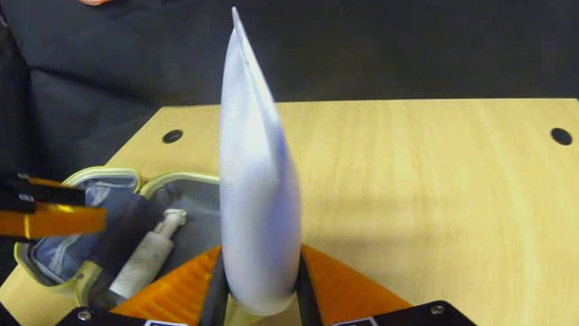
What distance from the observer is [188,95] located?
683 millimetres

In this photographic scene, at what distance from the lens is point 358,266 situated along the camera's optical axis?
348mm

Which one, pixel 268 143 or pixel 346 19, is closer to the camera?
pixel 268 143

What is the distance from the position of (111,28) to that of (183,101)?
28.8cm

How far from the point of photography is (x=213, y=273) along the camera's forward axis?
12.3 centimetres

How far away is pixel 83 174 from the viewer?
0.48 meters

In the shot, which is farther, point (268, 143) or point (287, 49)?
point (287, 49)

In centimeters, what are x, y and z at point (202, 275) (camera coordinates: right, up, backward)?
(-3.7, -6.0, -12.0)

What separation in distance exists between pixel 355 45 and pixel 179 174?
1.315 ft

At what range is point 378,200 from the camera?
16.67 inches

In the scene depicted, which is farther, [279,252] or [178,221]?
[178,221]

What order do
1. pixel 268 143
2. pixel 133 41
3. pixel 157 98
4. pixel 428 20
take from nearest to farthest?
pixel 268 143
pixel 428 20
pixel 133 41
pixel 157 98

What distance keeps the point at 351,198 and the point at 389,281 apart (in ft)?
0.52

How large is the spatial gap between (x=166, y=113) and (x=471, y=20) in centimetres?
78.3

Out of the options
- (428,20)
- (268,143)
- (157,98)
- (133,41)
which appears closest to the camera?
(268,143)

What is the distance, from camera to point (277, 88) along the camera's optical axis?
2.017ft

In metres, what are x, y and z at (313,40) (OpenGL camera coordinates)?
(0.049, 0.251, -0.488)

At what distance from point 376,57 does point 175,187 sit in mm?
446

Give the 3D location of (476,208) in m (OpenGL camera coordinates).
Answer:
(0.278, -0.087, -0.364)

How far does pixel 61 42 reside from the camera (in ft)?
1.74

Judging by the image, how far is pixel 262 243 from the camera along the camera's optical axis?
4.17 inches

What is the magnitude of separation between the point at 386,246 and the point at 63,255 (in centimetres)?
50.2

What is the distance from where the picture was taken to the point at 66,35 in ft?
1.69
